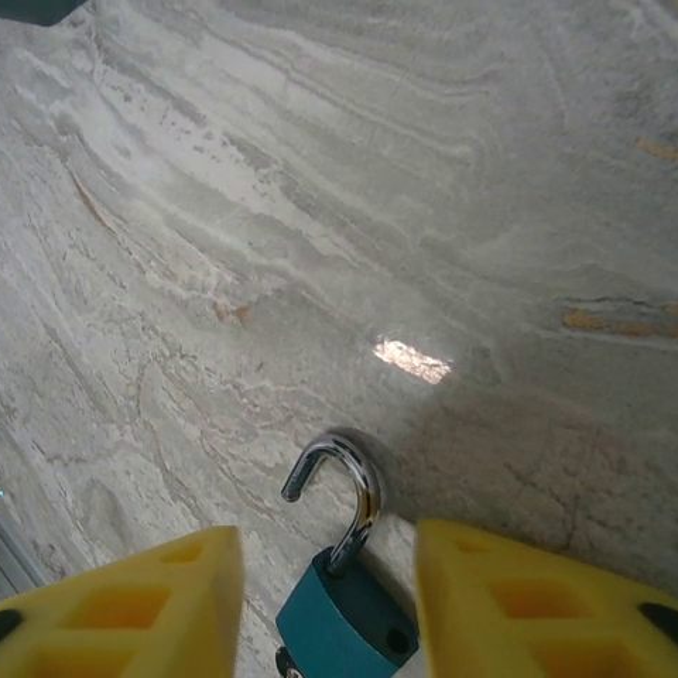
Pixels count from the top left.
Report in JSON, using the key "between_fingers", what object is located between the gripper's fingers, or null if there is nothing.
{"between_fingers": "padlock"}

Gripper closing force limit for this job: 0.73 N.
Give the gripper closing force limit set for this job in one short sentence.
The gripper closing force limit is 0.73 N.

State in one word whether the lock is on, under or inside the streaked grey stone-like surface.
On

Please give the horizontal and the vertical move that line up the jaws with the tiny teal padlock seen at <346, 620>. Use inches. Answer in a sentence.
Move the gripper 0.1 inches to the right and 0.7 inches down.

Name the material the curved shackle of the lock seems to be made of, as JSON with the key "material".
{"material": "metal"}

